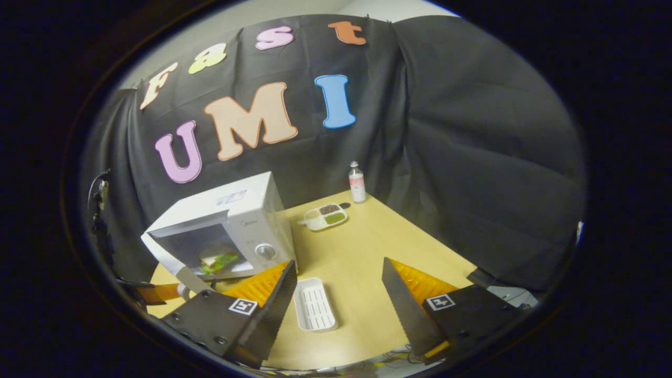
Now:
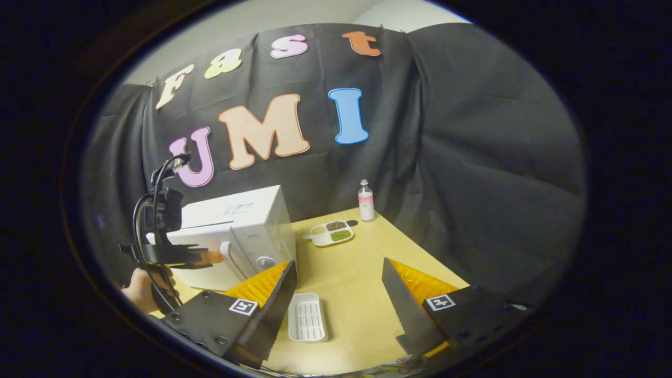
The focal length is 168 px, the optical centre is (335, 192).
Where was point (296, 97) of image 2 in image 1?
[282, 85]
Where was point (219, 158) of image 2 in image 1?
[207, 151]
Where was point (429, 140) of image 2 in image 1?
[415, 122]
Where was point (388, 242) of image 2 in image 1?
[382, 223]
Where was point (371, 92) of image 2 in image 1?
[357, 78]
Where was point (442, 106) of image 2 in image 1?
[428, 91]
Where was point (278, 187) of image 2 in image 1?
[269, 173]
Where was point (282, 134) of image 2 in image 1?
[270, 122]
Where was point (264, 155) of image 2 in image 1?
[253, 144]
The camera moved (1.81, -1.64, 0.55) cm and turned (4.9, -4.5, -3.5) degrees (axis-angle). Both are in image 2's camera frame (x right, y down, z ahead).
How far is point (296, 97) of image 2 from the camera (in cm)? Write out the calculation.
Same point in image 1: (282, 85)
Lens distortion: too large to triangulate
Depth ≈ 58.2 cm
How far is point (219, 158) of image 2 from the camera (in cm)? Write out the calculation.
Same point in image 1: (207, 151)
Lens distortion: too large to triangulate
Depth ≈ 58.9 cm
